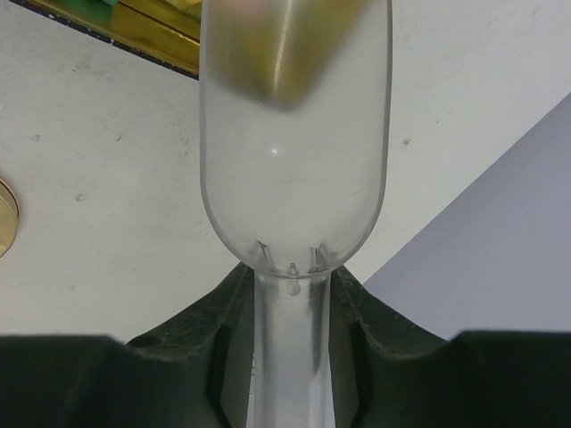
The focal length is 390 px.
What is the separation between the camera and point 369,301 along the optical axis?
94 millimetres

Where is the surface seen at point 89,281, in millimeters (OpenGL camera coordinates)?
(-142, -49, -285)

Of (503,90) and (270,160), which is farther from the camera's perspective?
(503,90)

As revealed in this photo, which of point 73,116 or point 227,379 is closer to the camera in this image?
point 227,379

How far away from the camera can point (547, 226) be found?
0.447m

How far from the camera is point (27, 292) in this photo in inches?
10.41

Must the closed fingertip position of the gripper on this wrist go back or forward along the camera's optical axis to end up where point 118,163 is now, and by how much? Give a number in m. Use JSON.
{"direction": "forward", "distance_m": 0.075}

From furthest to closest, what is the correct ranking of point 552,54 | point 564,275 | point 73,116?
point 564,275 > point 552,54 > point 73,116

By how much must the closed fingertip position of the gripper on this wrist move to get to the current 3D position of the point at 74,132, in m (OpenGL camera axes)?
(-0.109, 0.060, -0.050)

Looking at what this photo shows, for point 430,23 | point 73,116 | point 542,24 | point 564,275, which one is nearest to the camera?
point 73,116

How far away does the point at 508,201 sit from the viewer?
18.84 inches

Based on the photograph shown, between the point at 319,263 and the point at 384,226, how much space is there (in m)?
0.345

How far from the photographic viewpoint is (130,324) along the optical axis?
351 millimetres

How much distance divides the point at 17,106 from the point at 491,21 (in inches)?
12.24

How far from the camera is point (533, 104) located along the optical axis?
404 millimetres

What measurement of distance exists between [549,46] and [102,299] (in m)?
0.443

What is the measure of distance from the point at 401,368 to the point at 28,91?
0.198 meters

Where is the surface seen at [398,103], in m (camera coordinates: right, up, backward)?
(0.089, 0.087, -0.302)

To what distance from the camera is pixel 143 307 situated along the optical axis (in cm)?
34.1

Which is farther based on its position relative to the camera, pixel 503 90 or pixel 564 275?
pixel 564 275

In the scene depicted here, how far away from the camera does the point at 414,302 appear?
1.745 feet

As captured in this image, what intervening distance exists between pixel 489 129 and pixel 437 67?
14.6cm

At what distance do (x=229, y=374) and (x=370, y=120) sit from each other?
84 mm

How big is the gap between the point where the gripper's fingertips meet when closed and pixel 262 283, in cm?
3.0

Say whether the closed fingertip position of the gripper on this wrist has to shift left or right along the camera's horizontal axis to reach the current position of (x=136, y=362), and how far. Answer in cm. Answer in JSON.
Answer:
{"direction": "left", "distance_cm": 1.7}

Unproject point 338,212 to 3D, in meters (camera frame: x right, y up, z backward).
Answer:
(0.017, 0.000, -0.119)

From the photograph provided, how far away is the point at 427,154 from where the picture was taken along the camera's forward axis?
378 millimetres
